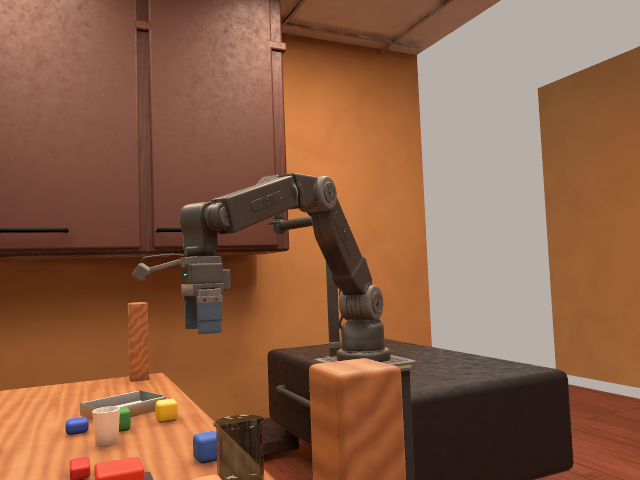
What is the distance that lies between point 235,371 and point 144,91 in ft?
6.496

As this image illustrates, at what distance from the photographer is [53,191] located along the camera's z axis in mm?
2849

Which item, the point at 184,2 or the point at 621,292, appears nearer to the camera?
the point at 184,2

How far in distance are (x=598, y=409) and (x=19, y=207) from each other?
13.726 feet

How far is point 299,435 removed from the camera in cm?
290.5

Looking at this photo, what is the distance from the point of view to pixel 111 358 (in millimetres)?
3493

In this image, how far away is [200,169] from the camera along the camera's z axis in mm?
3192

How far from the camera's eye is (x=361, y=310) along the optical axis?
129.9 cm

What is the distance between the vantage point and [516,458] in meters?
2.198

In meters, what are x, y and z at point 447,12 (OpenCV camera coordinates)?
(0.938, -1.673, 3.953)

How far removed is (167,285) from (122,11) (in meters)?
1.728

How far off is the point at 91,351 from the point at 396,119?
2.964 meters

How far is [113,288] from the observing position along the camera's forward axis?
11.575 feet

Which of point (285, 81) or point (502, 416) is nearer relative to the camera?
point (502, 416)

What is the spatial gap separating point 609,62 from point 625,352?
2667 millimetres

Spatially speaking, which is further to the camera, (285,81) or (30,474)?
(285,81)

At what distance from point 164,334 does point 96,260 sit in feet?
2.173

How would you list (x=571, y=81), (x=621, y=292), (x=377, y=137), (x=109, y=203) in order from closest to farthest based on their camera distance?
1. (x=109, y=203)
2. (x=377, y=137)
3. (x=621, y=292)
4. (x=571, y=81)

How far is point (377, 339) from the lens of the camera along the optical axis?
1.298 meters

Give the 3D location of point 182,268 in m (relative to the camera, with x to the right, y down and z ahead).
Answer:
(-0.244, 0.051, 0.954)

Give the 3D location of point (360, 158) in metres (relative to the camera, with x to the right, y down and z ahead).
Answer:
(0.331, -0.667, 4.398)

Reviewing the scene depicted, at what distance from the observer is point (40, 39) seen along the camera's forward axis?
287.4cm

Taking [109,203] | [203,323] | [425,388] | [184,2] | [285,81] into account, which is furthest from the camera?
[285,81]
